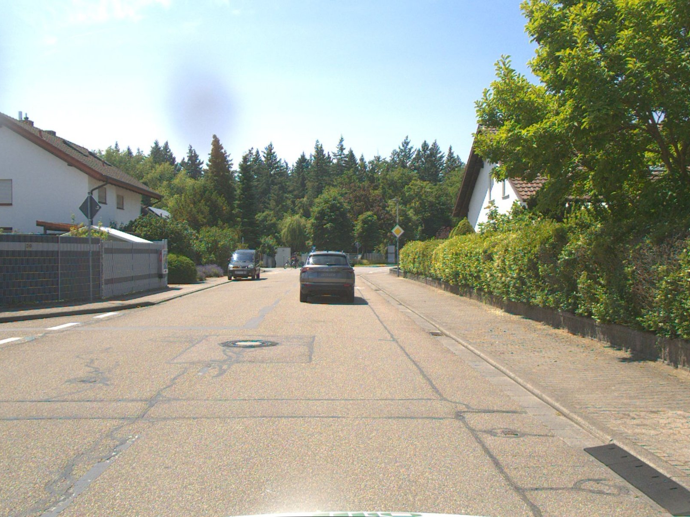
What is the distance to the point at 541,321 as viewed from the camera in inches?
600

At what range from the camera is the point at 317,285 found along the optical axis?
21.5 m

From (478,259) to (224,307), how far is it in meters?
7.42

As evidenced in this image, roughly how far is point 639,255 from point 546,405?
3740mm

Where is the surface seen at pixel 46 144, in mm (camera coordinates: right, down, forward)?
(-15235, -5573, 35193)

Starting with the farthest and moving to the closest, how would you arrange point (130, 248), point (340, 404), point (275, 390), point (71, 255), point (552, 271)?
point (130, 248), point (71, 255), point (552, 271), point (275, 390), point (340, 404)

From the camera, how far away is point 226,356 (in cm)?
1018

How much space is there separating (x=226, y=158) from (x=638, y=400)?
2431 inches

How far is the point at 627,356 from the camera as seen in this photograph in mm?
10233

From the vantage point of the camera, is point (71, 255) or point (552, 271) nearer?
point (552, 271)

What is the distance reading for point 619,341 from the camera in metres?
11.3

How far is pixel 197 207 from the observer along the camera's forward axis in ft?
202

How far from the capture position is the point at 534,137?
36.2 ft

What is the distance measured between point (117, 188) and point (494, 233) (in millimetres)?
28671

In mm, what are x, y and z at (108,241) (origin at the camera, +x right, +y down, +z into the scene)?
(-8082, -536, 23609)

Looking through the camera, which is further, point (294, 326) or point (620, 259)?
point (294, 326)

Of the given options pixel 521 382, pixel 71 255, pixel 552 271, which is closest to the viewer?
pixel 521 382

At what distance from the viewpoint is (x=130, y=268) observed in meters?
26.2

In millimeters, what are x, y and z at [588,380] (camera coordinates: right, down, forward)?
(2926, 1394, 8449)

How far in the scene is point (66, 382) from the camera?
806 cm

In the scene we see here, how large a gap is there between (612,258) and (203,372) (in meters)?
6.44

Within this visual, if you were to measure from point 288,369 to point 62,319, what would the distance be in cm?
930

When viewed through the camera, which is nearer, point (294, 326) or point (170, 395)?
point (170, 395)
